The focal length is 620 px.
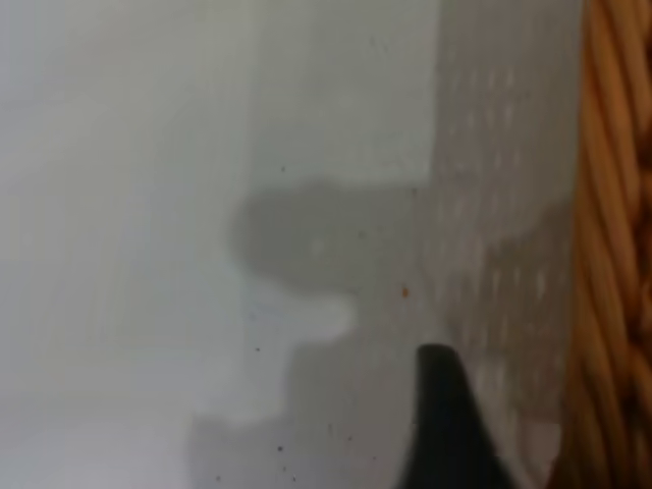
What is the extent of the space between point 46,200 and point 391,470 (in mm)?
139

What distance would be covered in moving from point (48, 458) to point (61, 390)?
0.068ft

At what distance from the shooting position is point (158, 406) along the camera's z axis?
195 millimetres

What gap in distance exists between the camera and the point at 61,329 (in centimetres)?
20.0

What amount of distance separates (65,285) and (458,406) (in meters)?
0.146

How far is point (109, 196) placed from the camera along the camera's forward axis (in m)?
0.203

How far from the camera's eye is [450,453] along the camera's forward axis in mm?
90

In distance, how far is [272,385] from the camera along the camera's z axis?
0.635ft

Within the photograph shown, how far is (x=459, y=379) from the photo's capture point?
0.113m

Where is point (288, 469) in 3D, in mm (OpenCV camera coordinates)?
(-13, 66, 191)

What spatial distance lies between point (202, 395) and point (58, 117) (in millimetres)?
102

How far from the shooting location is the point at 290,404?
19.2 cm

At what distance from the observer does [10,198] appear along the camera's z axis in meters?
0.205

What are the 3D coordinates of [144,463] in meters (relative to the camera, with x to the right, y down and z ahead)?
(-0.058, 0.065, 0.192)

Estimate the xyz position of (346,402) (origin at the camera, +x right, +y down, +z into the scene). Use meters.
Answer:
(0.004, 0.046, 0.192)

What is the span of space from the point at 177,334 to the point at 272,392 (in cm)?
3.5

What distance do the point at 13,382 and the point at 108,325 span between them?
1.34 inches

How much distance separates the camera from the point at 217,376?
195 millimetres
